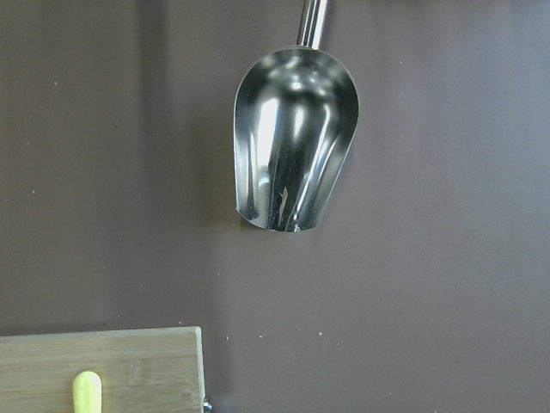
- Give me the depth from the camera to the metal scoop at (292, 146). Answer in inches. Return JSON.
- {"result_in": 12.6}
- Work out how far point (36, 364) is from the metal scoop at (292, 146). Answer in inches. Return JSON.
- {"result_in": 10.9}
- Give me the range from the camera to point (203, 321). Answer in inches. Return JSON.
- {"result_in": 13.5}
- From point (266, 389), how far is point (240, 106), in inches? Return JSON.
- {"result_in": 9.4}
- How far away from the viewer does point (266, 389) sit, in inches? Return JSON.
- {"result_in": 13.5}
